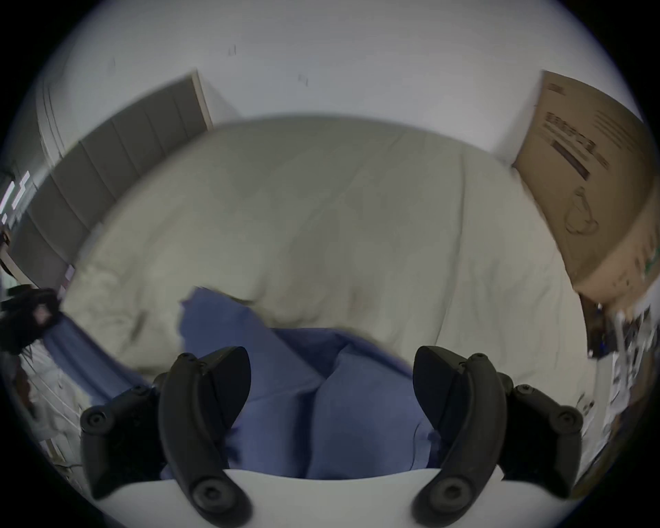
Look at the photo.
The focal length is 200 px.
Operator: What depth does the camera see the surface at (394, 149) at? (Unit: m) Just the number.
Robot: 0.437
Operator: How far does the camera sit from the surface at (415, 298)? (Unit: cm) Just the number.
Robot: 21.5
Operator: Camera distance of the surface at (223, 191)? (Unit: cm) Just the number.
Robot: 34.8
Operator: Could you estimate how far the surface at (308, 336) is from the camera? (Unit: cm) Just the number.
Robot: 19.1
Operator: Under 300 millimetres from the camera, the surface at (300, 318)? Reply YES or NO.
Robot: YES.
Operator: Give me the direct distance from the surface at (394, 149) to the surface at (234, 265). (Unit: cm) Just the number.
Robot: 46.7
